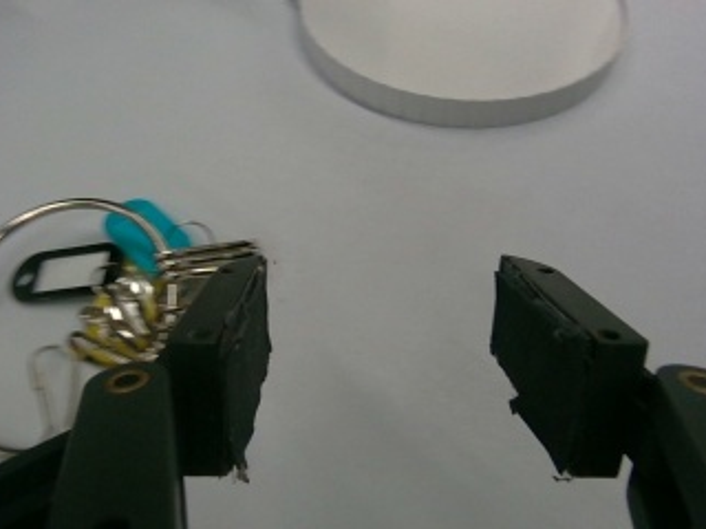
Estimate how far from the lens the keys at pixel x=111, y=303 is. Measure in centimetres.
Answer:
Roughly 16.6 cm.
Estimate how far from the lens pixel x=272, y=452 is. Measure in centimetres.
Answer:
Roughly 15.1 cm.
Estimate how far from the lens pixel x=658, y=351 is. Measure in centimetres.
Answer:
Roughly 16.7 cm.
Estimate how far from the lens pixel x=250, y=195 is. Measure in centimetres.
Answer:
Roughly 20.4 cm.
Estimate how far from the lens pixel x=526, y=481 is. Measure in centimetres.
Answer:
Roughly 14.6 cm.
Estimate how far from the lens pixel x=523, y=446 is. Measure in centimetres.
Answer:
Roughly 15.1 cm.
